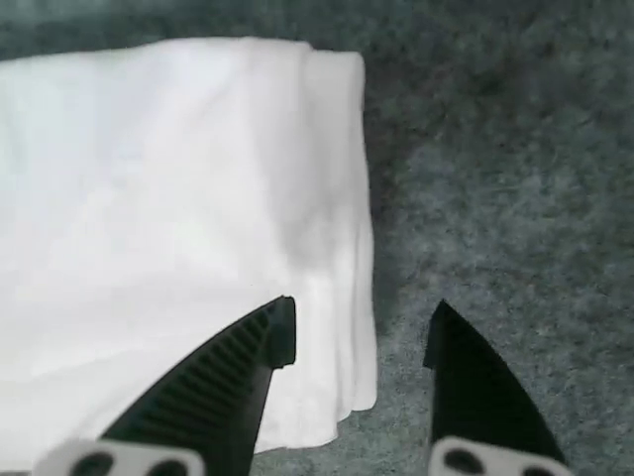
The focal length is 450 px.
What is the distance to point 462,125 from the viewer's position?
0.146 m

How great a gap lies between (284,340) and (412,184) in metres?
0.071

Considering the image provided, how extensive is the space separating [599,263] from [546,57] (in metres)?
0.077

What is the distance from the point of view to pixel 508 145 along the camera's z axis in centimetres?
14.8

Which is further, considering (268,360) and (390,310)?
(390,310)

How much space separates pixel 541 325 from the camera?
0.578 ft

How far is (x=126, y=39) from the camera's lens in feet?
0.457

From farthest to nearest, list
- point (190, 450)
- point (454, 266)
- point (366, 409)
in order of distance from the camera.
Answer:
1. point (366, 409)
2. point (454, 266)
3. point (190, 450)

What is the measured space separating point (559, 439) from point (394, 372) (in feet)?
0.268

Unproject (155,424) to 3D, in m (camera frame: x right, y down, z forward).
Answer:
(-0.031, 0.034, 0.082)

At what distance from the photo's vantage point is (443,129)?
147mm

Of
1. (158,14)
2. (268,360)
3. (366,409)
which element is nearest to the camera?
(268,360)

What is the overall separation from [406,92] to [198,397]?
10.7 centimetres

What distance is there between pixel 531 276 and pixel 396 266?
0.050 m

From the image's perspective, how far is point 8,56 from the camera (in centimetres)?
14.2

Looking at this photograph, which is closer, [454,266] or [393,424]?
[454,266]

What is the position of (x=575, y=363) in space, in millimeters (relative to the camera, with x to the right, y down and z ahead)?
(101, 51, 183)

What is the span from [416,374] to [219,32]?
148mm

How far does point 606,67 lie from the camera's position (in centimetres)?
13.7

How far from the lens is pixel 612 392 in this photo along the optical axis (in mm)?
188

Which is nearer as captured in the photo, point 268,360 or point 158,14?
point 268,360

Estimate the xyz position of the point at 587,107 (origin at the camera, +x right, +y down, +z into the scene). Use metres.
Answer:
(0.083, -0.041, 0.142)

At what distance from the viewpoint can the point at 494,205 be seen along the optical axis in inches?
6.16
